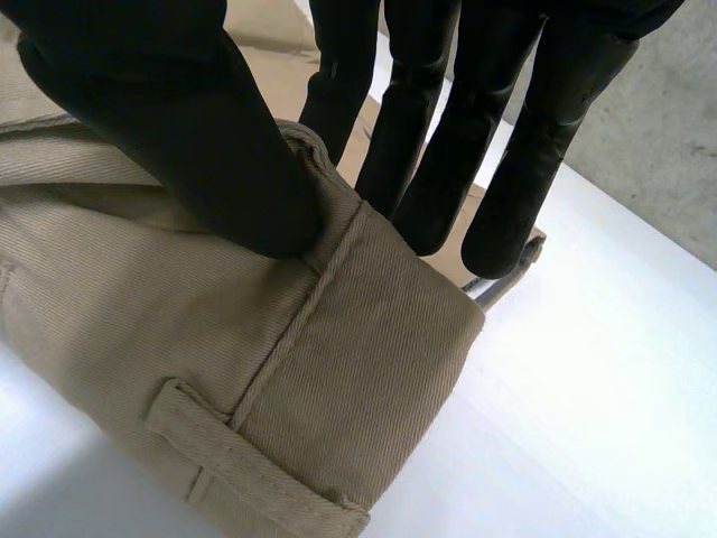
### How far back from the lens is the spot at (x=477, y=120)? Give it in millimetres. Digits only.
124

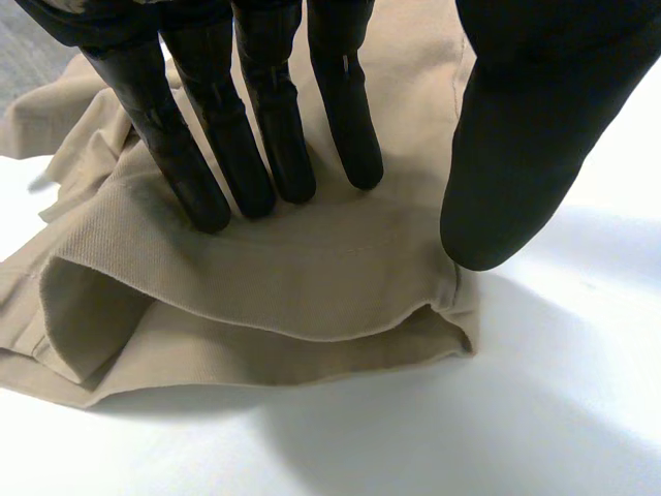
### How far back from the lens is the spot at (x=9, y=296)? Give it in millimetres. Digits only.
185

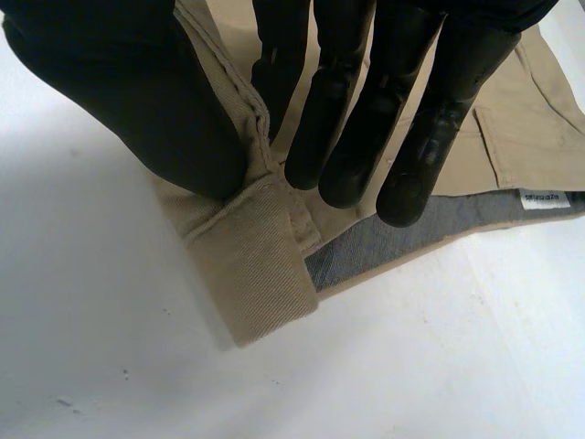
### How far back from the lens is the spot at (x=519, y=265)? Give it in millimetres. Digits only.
237

